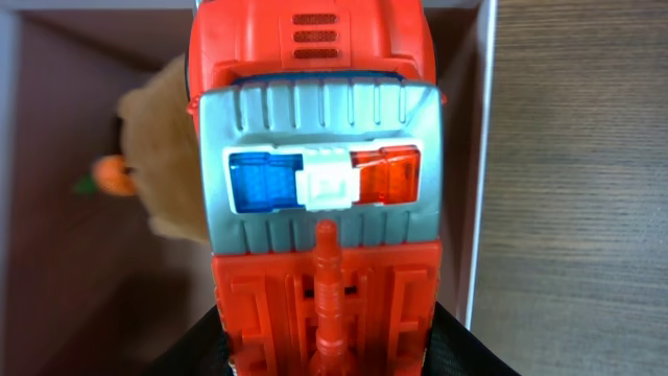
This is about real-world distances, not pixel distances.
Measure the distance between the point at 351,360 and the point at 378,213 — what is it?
0.031 meters

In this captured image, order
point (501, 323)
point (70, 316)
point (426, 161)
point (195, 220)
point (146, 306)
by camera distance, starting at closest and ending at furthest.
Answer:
1. point (426, 161)
2. point (195, 220)
3. point (70, 316)
4. point (501, 323)
5. point (146, 306)

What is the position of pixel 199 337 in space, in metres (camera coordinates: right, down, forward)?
(-0.026, 0.030, 0.067)

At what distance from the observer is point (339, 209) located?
61 mm

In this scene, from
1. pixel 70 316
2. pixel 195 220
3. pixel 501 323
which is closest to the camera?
pixel 195 220

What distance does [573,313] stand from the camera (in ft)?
0.593

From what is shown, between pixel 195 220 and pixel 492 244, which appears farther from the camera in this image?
pixel 492 244

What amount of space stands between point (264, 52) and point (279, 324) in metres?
0.052

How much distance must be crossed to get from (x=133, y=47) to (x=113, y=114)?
3.9 cm

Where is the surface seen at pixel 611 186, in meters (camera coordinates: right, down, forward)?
(0.149, 0.000, 0.178)

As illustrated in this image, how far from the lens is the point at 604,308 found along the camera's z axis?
17.8 centimetres

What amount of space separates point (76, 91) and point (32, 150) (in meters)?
0.034

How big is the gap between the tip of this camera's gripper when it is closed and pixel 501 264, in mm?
132

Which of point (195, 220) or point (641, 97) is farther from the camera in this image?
point (641, 97)

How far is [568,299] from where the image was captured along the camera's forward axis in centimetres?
18.1

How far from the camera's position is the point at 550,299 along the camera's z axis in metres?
0.182

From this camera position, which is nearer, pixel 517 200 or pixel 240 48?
pixel 240 48

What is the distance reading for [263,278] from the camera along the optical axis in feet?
0.208

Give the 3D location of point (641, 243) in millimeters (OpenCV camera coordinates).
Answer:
(163, 30, 176)

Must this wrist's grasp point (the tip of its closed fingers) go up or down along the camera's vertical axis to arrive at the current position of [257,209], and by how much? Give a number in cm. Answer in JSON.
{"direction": "up", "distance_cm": 3.1}

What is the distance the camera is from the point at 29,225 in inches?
5.66

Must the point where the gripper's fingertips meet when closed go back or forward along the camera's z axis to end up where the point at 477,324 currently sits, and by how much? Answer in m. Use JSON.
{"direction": "forward", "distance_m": 0.094}

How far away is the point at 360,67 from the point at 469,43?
76 mm

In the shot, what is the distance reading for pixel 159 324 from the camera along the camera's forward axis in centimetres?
21.4

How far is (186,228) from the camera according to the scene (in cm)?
14.5

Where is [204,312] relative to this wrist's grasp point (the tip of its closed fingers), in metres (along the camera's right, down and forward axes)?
(-0.079, 0.044, 0.116)

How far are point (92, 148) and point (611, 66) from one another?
273mm
